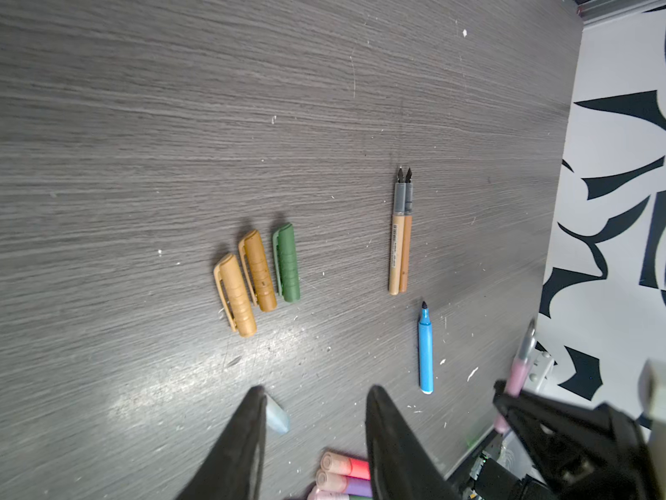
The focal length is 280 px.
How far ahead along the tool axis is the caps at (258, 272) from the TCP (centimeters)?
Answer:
11.1 cm
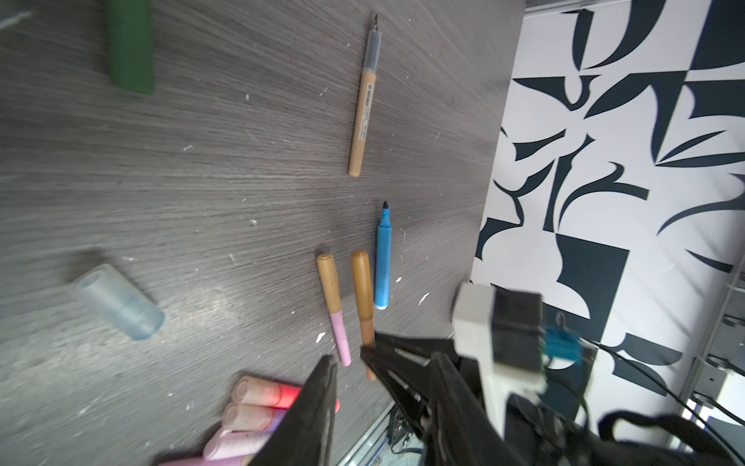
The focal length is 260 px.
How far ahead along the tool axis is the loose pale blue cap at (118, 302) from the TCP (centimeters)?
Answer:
2.8 cm
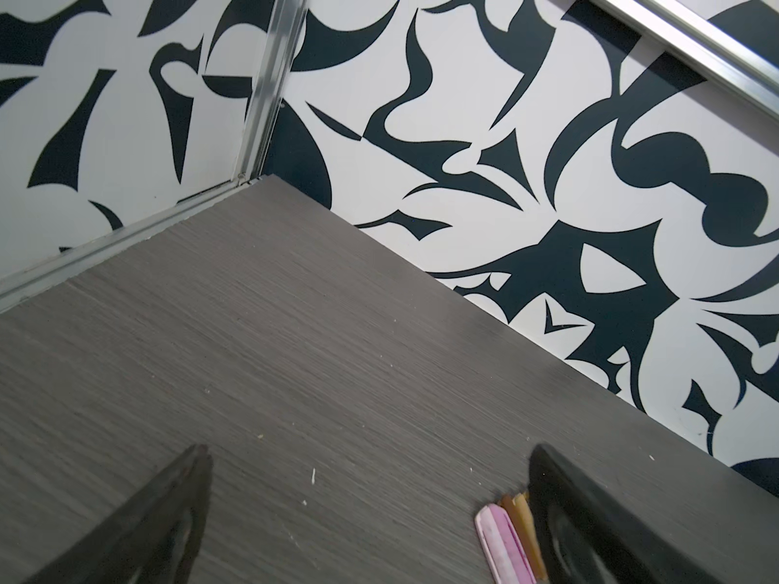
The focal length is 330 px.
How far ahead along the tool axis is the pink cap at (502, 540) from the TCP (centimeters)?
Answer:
8.7 cm
